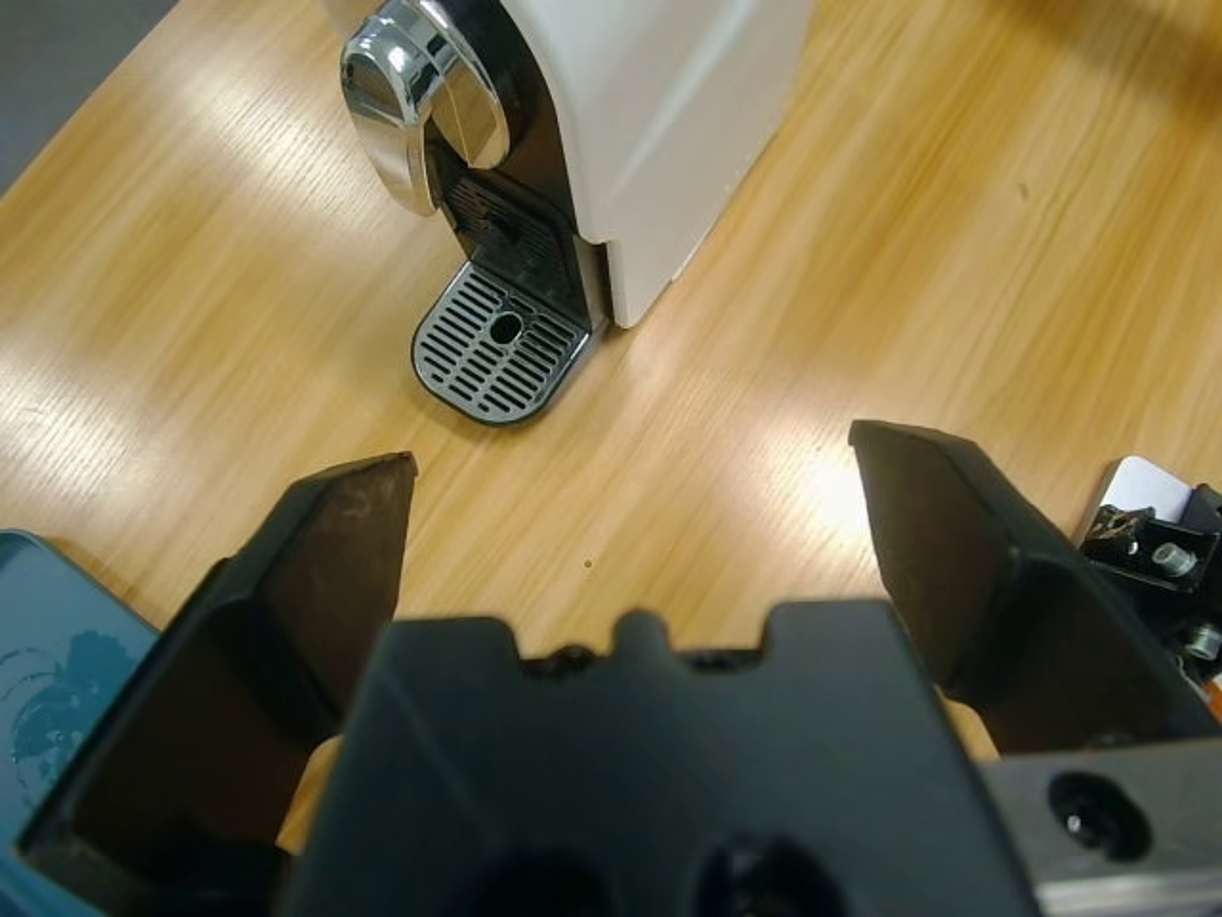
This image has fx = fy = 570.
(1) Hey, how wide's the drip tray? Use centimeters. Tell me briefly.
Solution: 8.5 cm
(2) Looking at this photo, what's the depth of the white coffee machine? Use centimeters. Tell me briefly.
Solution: Roughly 17.4 cm.
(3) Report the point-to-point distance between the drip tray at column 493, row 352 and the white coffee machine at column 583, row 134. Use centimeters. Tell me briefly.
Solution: It comes to 15.3 cm.
